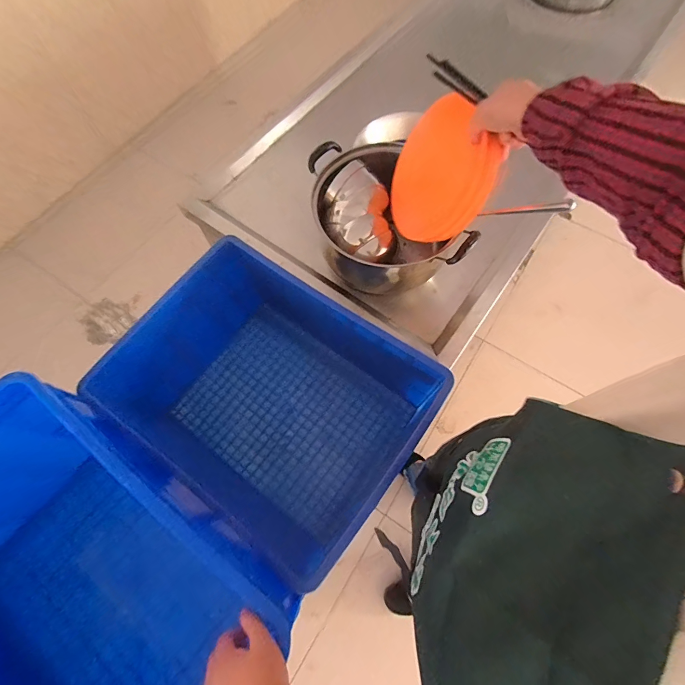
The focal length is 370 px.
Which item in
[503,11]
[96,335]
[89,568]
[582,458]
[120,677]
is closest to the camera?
[582,458]

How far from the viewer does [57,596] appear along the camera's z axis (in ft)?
2.533

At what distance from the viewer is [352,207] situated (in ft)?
2.278

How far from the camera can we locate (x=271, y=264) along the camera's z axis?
2.407ft

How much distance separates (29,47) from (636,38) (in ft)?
7.886

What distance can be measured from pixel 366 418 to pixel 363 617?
2.584 feet

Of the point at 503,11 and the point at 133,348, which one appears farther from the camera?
the point at 503,11

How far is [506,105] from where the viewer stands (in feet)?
1.549

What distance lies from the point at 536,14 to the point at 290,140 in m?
0.925

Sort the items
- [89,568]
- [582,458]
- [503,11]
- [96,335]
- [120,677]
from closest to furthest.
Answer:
1. [582,458]
2. [120,677]
3. [89,568]
4. [503,11]
5. [96,335]

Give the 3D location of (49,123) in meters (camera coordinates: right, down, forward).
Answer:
(-1.521, -1.137, 1.906)

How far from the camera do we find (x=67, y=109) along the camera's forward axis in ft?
6.288

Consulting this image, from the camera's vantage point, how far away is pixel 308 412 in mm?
942

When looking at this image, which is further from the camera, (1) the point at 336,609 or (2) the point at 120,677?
(1) the point at 336,609

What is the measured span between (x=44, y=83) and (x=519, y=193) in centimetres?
230.4

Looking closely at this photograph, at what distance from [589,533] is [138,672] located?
36.64 inches

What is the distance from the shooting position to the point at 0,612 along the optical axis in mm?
721

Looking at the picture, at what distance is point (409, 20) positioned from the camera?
1.186 meters

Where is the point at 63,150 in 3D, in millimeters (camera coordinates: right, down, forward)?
(-1532, -1054, 2016)

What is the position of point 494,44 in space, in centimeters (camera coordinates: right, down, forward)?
(49.8, -97.7, 120.3)

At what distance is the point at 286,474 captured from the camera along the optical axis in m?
0.881

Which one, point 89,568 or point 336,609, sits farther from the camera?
point 336,609

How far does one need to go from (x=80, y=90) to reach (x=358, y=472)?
2.391m
